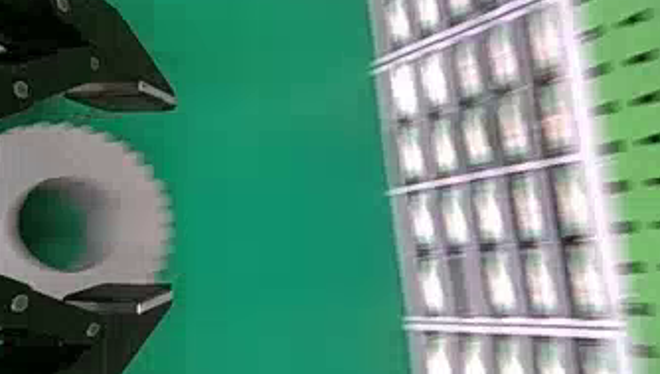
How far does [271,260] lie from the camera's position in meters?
0.381

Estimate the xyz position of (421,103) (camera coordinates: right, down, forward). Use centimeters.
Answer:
(11.2, -10.0, 51.5)

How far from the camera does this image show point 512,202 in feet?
1.444

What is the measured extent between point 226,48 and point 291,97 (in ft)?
0.265

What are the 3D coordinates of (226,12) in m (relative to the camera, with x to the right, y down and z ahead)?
(-0.093, -0.157, 0.393)

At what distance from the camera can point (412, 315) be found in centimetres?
51.8

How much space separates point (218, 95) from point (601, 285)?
0.391 meters

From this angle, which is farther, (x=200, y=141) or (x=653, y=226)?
(x=653, y=226)

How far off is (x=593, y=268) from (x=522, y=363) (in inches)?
4.83

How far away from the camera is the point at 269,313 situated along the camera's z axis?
14.48 inches

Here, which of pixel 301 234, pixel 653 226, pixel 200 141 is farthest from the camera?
pixel 653 226

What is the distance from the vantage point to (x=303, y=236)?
1.358 ft

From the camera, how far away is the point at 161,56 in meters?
0.337

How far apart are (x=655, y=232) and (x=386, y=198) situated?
0.320 metres

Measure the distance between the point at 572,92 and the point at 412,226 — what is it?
0.748 feet

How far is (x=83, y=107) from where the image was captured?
287mm

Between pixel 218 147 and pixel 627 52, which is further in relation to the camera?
pixel 627 52

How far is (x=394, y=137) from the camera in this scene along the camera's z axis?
21.24 inches

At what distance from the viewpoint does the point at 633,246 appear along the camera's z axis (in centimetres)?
49.2

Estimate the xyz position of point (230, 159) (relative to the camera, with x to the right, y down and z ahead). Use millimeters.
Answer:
(-84, -23, 367)

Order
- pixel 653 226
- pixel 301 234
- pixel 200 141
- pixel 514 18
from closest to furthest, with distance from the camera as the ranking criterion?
pixel 200 141 → pixel 301 234 → pixel 514 18 → pixel 653 226

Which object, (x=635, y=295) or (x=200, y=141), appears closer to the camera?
(x=200, y=141)

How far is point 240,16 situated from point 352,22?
184 mm
